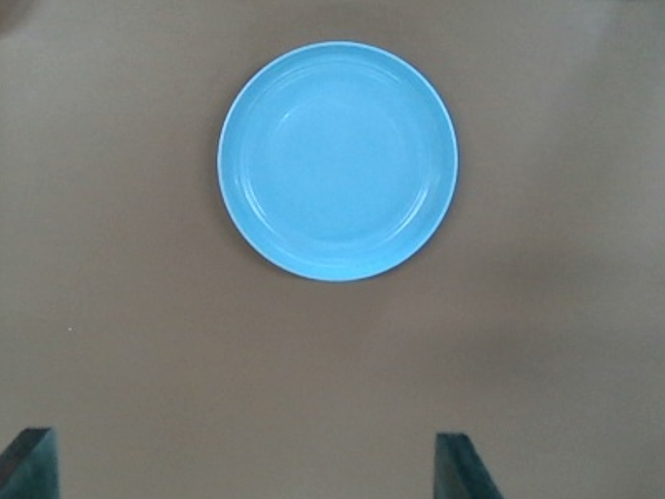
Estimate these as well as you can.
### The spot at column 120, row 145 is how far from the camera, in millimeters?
542 millimeters

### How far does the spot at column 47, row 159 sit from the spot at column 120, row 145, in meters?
0.066 meters

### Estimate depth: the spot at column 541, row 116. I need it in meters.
0.554 meters

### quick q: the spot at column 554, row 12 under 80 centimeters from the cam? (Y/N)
Y

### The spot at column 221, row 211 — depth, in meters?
0.557 meters

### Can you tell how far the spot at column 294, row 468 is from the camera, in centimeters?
60.6 centimeters

